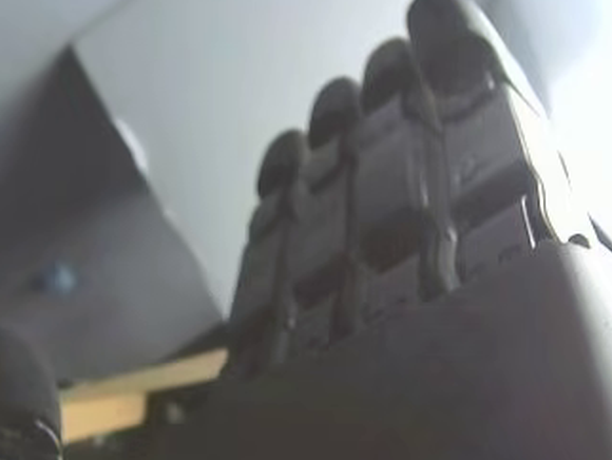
**Question:** Report the depth value at pixel x=232, y=118. Tell me briefly.
**Answer:** Around 26.8 centimeters.

**Question:** Which has the larger depth value, pixel x=67, y=130 or pixel x=356, y=10? Tell me briefly.
**Answer:** Pixel x=67, y=130 is further away.

**Question:** Camera distance of pixel x=270, y=29? Tell me briefly.
**Answer:** It's roughly 27.4 centimeters from the lens.

**Question:** Let me know the depth of pixel x=33, y=103. Tell me briefly.
**Answer:** 31.9 centimeters or so.

